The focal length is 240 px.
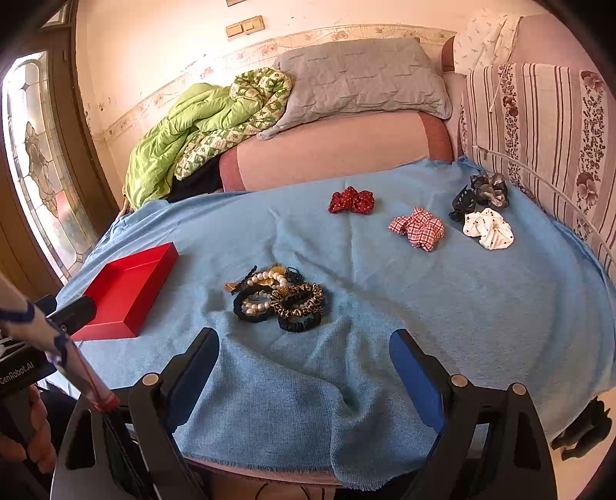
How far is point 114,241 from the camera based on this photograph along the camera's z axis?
2.116ft

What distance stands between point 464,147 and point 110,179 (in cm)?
176.9

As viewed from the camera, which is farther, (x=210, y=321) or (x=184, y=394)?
(x=210, y=321)

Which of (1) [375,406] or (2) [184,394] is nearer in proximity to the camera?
(2) [184,394]

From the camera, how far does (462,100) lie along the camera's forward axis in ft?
1.564

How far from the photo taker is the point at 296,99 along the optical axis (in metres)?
0.616

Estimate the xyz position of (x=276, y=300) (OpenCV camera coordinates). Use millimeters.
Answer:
(-31, 41, 266)

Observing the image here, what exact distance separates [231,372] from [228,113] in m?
0.805

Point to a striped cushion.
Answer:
(546, 127)

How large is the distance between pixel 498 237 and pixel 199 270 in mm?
506

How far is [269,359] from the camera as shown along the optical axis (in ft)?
0.713

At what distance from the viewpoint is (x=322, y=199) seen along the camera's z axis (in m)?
0.544

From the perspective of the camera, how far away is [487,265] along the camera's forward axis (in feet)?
0.825

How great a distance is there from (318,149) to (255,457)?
75.4cm

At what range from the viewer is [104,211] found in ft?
3.289

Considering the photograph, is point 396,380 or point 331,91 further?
point 331,91

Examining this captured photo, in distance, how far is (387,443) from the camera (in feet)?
0.433

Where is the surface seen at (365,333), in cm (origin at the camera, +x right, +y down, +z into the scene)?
(6.3, 6.9, 22.8)
